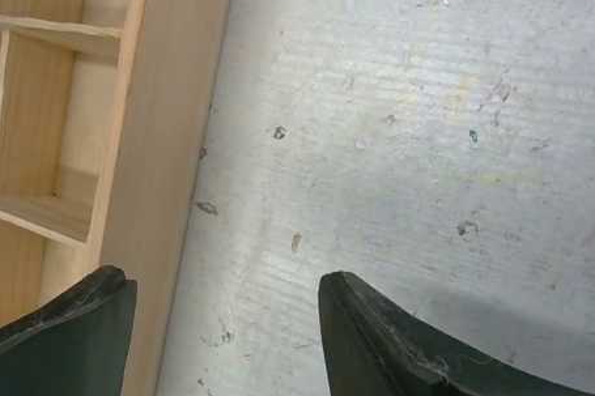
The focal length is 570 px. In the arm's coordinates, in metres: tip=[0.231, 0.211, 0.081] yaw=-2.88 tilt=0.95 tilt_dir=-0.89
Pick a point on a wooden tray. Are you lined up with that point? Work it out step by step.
Wooden tray: at (37, 98)
Where the gripper would land if it went straight down: (325, 249)
Offset right in the picture ≈ -0.129 m
Offset up in the picture ≈ 0.063 m
Picture right, in the arm's axes = (cos(yaw), sin(yaw)) = (cos(-2.88), sin(-2.88)) = (-0.966, -0.259)
Picture up, in the arm's axes = (-sin(yaw), cos(yaw)) = (0.259, -0.966)
Move = offset right × picture right + offset up × picture up = -0.129 × (-0.966, -0.259) + 0.063 × (0.259, -0.966) = (0.141, -0.027) m
Goal = tip + move = (0.231, 0.211) + (0.141, -0.027) = (0.372, 0.184) m
Length of the move = √(0.141² + (-0.027)²) = 0.144 m
Lined up (within 0.02 m)? 0.144 ≥ 0.02, so no
